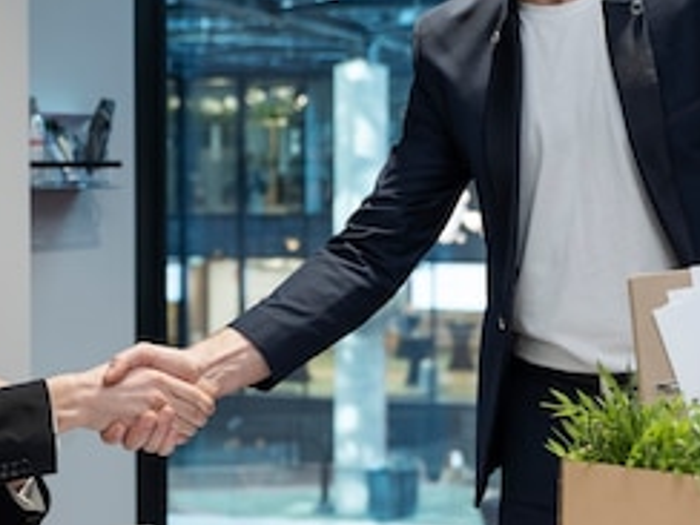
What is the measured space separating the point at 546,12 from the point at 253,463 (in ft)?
7.28

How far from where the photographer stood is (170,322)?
436 cm

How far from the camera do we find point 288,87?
13.6 ft

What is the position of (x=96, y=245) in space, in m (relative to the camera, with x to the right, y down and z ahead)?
(-0.60, -0.04, 4.26)

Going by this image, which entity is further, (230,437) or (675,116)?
(230,437)

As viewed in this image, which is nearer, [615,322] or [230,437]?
[615,322]

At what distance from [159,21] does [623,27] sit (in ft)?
7.46

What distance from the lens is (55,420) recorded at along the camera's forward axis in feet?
6.74

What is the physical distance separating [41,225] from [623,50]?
219 centimetres

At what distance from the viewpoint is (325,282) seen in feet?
7.75

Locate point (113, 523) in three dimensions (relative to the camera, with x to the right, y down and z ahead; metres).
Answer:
(-0.57, 0.63, 4.31)

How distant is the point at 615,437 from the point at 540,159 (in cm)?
75

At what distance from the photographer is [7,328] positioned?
3.70 m

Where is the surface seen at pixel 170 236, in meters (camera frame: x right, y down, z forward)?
(-0.44, -0.06, 4.35)

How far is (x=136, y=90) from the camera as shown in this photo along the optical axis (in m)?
4.30

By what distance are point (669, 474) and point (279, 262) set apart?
278 centimetres

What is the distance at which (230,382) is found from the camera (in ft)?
7.30

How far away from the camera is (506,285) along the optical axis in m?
2.22

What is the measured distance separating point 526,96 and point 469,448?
1.86 m

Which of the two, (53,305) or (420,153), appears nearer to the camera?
(420,153)

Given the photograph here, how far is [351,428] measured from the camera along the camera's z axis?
13.6 feet
